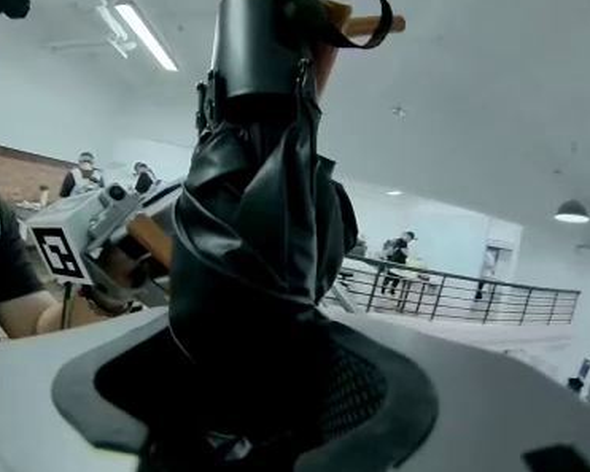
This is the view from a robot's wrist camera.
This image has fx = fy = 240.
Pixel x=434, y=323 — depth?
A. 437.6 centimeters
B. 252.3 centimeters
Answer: A. 437.6 centimeters
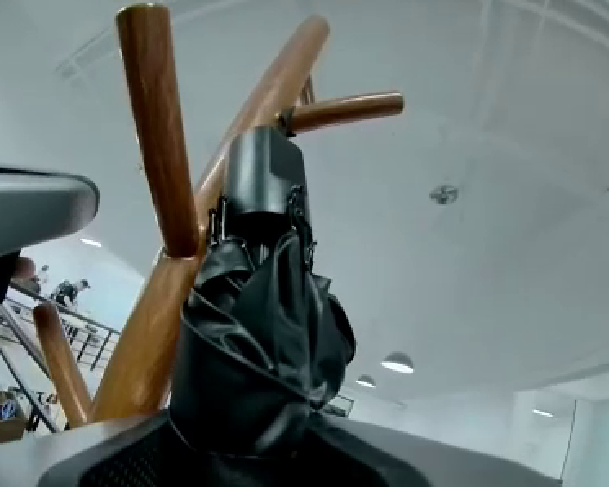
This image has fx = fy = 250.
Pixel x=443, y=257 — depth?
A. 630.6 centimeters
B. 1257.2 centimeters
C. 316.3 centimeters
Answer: C. 316.3 centimeters
